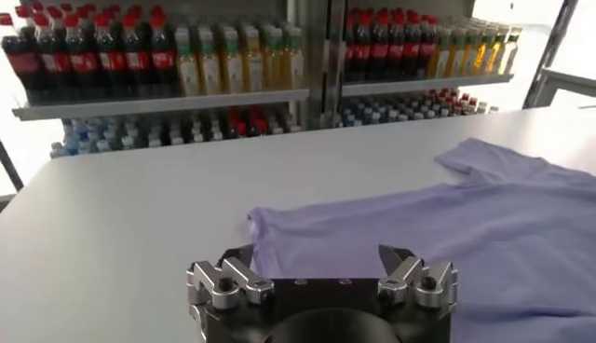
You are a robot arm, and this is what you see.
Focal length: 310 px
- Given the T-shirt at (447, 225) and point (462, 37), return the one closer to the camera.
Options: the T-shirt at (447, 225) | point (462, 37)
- the T-shirt at (447, 225)
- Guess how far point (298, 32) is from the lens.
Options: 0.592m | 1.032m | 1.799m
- 1.032m
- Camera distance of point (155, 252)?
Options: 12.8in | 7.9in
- 12.8in
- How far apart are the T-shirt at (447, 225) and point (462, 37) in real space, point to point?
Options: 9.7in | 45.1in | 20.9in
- 45.1in
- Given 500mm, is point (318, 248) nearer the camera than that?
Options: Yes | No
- Yes
